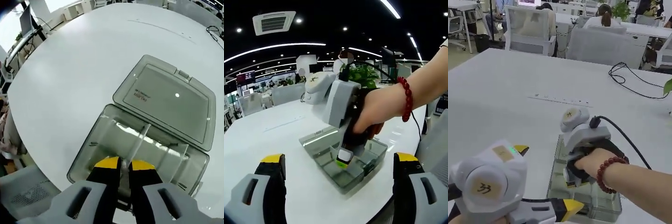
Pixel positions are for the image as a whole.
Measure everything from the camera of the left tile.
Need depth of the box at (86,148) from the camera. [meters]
0.116 meters

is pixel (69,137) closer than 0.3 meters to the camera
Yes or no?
yes

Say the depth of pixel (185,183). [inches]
3.3 inches

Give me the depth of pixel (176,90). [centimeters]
12.9 centimeters

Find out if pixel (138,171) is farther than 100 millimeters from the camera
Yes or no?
no

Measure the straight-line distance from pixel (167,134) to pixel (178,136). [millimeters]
16 millimeters

